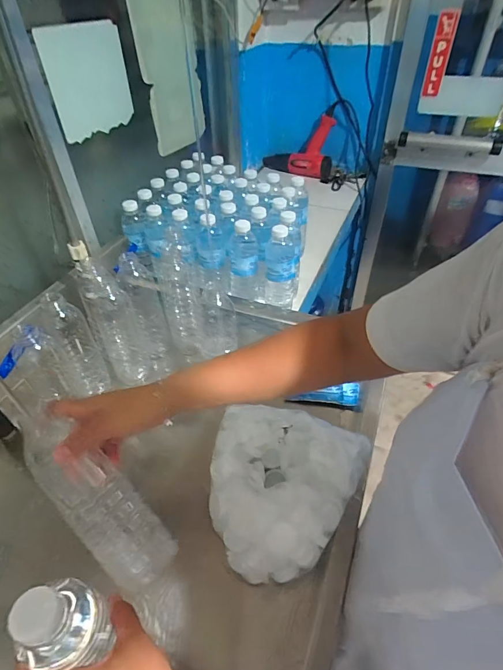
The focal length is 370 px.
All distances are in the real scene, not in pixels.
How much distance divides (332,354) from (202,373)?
0.479 feet

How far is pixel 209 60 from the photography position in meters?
1.064

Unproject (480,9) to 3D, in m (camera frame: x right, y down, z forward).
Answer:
(1.117, -1.586, 1.795)

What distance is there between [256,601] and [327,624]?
0.083 meters

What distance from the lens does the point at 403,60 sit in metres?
1.116

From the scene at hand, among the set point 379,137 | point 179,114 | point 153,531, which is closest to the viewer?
point 153,531

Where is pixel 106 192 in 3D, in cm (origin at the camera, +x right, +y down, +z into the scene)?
(-31.1, -30.5, 79.0)

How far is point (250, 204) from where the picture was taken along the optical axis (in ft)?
2.619

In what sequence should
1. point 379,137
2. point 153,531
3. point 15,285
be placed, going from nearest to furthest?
point 153,531 → point 15,285 → point 379,137

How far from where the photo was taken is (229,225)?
79.1 cm

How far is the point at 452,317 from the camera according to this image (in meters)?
0.297

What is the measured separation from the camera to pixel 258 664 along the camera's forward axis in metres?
0.393

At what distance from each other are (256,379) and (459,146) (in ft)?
3.868

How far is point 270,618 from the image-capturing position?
42.3cm

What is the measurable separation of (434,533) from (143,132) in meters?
0.934

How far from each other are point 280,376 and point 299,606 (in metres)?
0.270

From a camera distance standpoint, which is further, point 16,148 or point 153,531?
point 16,148

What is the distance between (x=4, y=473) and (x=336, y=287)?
1416mm

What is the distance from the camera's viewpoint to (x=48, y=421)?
388 millimetres

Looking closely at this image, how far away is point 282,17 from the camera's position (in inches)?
43.33

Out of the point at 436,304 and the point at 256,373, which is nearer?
the point at 436,304

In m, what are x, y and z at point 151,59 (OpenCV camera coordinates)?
(-0.223, -0.617, 0.824)

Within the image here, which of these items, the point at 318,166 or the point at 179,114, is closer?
the point at 179,114
